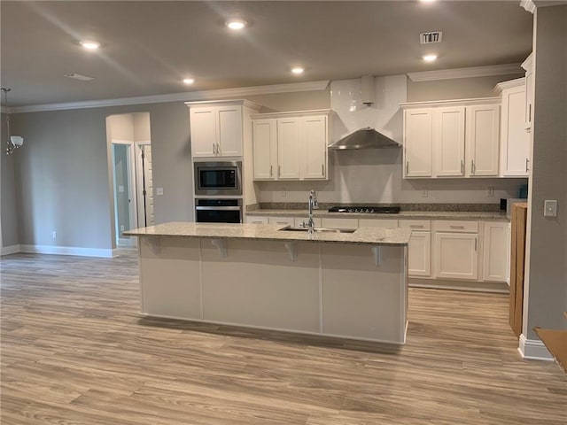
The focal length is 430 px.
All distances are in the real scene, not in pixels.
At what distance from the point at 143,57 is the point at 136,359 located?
3044 mm

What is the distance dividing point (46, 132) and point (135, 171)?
1.69 meters

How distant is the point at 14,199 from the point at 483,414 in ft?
28.3

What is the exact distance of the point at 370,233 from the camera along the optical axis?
372cm

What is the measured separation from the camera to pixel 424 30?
3.81 metres

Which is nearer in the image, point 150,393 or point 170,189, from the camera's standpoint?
point 150,393

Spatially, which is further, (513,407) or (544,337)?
(513,407)

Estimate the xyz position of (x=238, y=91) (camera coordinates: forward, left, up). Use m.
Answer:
(6.42, 0.67, 1.81)

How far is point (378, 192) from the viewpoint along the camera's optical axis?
5949mm

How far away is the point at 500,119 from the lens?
5031 mm

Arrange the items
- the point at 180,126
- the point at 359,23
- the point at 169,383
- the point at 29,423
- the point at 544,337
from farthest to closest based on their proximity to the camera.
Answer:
the point at 180,126
the point at 359,23
the point at 169,383
the point at 29,423
the point at 544,337

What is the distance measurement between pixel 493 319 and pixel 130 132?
23.4 feet

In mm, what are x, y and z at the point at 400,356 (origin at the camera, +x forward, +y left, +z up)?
(3346, -917, -1125)

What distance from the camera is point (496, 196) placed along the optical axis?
5.50 metres

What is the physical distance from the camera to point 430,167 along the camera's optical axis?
542 cm

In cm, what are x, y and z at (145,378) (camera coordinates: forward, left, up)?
(305, 98, -119)

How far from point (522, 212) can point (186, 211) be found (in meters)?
4.93

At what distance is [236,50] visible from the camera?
14.4 feet

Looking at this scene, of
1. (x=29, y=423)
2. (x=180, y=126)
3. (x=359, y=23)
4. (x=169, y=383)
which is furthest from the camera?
(x=180, y=126)

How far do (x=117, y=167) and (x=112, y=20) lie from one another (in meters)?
5.47

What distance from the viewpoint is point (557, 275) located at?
124 inches

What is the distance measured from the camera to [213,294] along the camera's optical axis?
4.11 meters

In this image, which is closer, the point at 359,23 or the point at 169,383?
the point at 169,383
